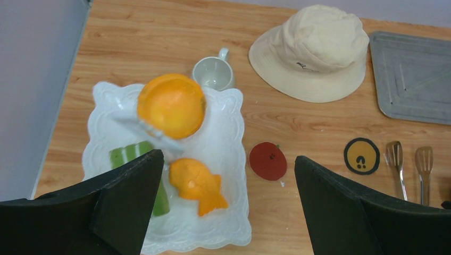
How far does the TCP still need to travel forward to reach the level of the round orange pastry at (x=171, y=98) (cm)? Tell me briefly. About 7.3 cm.
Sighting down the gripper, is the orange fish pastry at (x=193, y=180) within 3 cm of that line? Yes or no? No.
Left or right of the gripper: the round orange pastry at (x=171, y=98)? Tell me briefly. Left, as far as I can tell.
